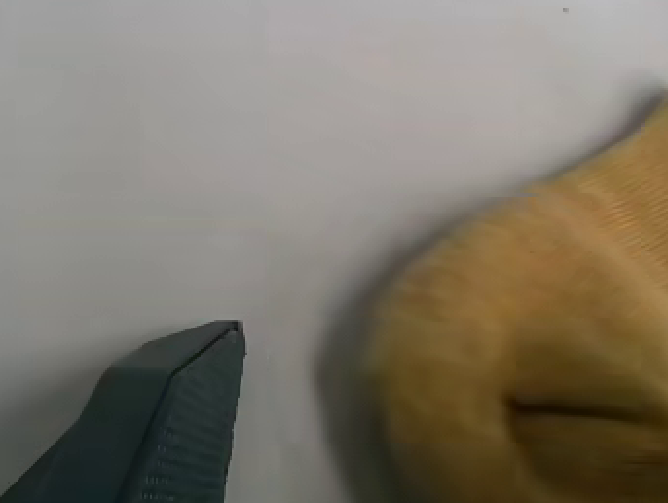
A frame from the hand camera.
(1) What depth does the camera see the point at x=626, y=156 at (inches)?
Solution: That's 6.5in.
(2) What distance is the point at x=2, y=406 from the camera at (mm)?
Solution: 100mm.
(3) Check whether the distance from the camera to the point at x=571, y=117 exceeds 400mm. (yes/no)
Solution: No
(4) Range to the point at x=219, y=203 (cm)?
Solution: Somewhere near 13.0cm.
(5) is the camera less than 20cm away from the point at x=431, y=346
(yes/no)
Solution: Yes
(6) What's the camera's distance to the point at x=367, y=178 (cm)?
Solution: Looks like 14.3cm.
